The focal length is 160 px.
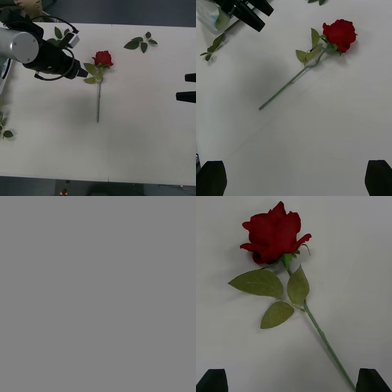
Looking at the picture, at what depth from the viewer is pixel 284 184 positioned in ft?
1.090

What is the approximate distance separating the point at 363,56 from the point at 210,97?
18.85 inches

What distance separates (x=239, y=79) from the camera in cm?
51.0

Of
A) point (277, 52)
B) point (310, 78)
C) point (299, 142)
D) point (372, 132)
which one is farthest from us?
point (277, 52)

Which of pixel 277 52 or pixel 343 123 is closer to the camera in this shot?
pixel 343 123

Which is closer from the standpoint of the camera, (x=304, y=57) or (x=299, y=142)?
(x=299, y=142)

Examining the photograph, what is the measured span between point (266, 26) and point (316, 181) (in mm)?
520

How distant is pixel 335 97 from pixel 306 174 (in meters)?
0.170

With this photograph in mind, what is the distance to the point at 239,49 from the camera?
1.900 ft

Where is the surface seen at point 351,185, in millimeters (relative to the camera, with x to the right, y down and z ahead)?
(99, 151, 289)

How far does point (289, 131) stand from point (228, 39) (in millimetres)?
486

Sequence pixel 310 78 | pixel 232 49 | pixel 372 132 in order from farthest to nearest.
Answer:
pixel 232 49
pixel 310 78
pixel 372 132

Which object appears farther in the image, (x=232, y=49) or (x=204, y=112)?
(x=232, y=49)

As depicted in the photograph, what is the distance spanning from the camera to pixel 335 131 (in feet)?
1.097

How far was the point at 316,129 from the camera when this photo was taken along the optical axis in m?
0.350

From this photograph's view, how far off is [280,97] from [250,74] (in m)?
0.152

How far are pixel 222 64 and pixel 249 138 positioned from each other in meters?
0.320

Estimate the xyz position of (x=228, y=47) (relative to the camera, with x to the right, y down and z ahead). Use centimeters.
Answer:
(-25.8, -19.9, 61.4)

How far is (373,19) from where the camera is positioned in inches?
15.95

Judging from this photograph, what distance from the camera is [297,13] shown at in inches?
21.06

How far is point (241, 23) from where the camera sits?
2.140 feet

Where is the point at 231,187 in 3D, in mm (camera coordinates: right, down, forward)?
(-142, 202, 373)

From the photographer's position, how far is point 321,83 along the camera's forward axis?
0.390 metres
